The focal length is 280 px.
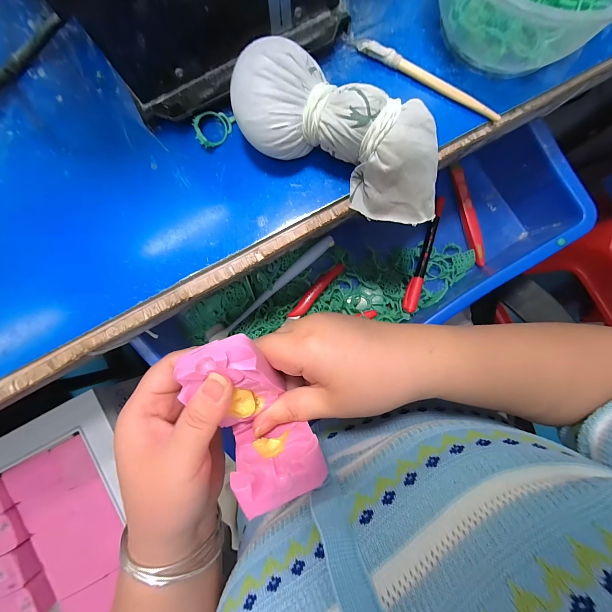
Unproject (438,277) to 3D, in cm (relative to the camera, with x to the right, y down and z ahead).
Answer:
(16.1, -3.4, 34.0)

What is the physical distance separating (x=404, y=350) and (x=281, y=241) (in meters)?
0.112

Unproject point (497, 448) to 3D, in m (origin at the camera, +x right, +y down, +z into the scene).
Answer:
(0.111, 0.082, 0.163)

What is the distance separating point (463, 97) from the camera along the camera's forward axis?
0.196 meters

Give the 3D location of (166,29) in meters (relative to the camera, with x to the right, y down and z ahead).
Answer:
(-0.077, -0.153, 0.156)

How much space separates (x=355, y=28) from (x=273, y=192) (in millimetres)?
134

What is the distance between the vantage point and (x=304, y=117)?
0.165 meters

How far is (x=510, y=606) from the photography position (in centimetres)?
11.4

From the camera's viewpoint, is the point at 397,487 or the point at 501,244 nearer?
the point at 397,487

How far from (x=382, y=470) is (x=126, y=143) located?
0.287 meters

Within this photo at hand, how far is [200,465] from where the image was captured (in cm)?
14.8

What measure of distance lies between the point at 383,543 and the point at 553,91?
1.032 ft

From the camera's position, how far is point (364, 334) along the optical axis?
6.85 inches

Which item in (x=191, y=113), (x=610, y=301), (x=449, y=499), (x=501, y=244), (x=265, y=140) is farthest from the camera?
(x=610, y=301)

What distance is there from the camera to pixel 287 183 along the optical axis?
20.1 cm

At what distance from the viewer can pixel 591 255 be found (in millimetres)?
505

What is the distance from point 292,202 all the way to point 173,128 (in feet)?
0.338

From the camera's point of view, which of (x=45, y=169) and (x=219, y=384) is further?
(x=45, y=169)

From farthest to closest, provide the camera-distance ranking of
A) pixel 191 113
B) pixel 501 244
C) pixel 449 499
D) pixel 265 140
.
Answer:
pixel 501 244, pixel 191 113, pixel 265 140, pixel 449 499

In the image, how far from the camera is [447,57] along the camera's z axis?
201mm

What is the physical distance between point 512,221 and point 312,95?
0.979ft

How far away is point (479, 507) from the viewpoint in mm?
139
